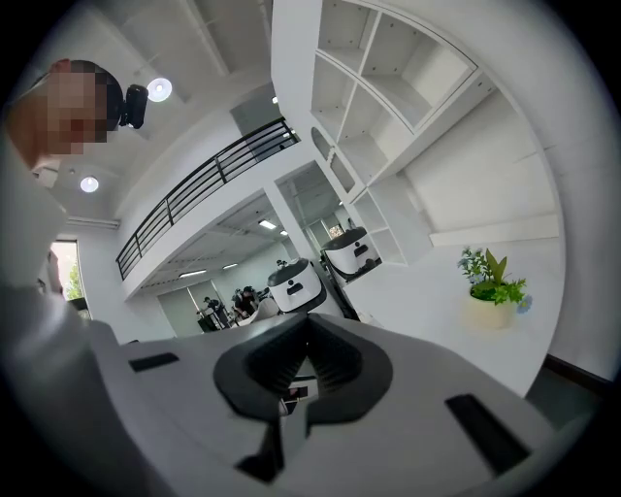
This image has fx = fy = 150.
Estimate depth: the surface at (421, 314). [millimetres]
Roughly 381 millimetres
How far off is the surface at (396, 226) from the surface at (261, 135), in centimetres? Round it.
Roughly 300 centimetres
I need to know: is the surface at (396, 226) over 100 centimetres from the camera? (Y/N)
N
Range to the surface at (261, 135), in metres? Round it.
Roughly 2.42 metres
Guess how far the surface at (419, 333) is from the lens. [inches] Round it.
Roughly 13 inches
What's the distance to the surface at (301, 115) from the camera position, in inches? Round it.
Roughly 61 inches
